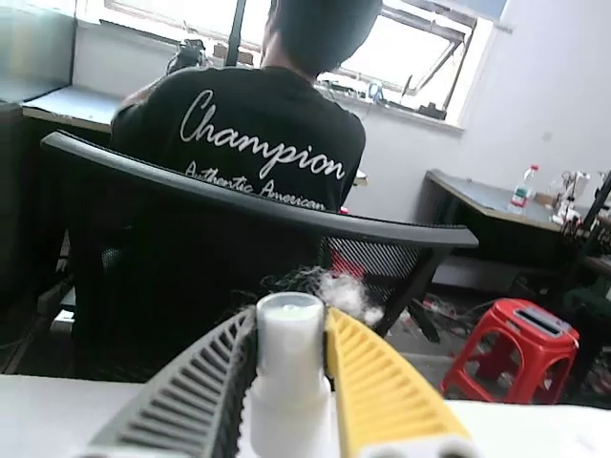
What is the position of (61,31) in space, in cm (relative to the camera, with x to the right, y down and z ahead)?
(-90.6, -73.3, 160.2)

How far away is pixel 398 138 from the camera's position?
205.0 centimetres

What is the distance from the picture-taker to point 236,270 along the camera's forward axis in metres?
0.517

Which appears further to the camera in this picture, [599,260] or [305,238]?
[599,260]

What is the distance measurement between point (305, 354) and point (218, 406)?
4.0 centimetres

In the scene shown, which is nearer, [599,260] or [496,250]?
[599,260]

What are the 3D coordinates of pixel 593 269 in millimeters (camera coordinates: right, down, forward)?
(1107, 155, 1662)

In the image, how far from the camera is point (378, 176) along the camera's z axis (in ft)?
6.852

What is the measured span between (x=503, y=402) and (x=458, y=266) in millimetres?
871

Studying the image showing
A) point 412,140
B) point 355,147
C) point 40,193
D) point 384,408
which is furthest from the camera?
point 412,140

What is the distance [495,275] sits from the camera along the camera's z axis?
2.350 m

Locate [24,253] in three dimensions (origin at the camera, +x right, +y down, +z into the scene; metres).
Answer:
(-0.970, 0.083, 1.493)

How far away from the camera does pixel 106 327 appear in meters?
0.578

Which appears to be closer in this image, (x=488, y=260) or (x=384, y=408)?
(x=384, y=408)

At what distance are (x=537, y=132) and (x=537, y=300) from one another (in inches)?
32.75

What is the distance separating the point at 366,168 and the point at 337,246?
1.620 m

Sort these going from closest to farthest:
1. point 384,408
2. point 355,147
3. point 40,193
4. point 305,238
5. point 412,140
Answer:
1. point 384,408
2. point 305,238
3. point 355,147
4. point 40,193
5. point 412,140

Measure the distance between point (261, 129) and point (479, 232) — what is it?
173.8cm

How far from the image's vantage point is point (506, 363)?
165.0 centimetres

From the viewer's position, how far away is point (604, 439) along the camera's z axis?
496 millimetres

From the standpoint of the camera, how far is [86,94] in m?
1.694

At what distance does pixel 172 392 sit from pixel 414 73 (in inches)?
85.90

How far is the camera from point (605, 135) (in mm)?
2233
